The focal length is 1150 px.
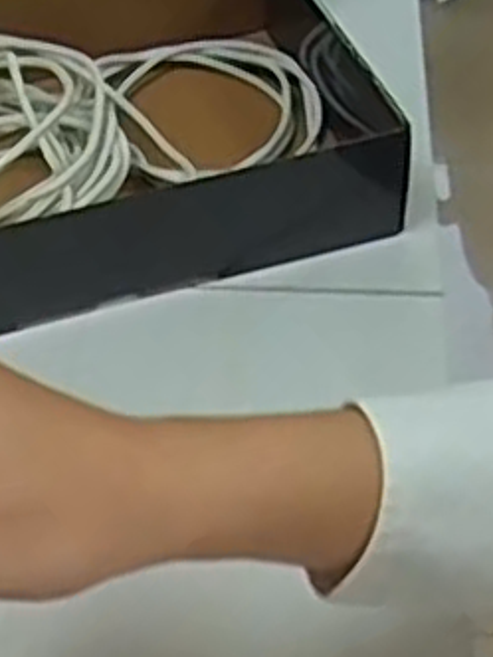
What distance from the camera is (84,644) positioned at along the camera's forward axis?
485 mm

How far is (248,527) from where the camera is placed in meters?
0.340

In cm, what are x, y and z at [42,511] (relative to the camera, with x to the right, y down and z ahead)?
(-5.4, 4.8, 31.0)

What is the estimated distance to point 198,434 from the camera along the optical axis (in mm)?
351

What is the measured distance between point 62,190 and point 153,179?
0.263ft

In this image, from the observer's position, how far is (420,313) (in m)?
0.644

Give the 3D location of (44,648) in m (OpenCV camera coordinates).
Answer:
(-0.082, 0.127, 0.477)

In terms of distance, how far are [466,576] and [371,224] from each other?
0.333m

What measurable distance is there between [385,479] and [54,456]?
4.20 inches

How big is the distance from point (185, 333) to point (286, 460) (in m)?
0.295

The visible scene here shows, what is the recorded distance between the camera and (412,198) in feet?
2.187

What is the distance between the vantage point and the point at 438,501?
0.372 meters

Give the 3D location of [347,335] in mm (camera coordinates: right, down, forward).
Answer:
(54, 3, 643)

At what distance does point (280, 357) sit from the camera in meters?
0.645

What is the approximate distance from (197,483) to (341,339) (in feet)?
1.042

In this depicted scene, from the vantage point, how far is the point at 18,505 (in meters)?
0.308

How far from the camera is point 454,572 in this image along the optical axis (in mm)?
392
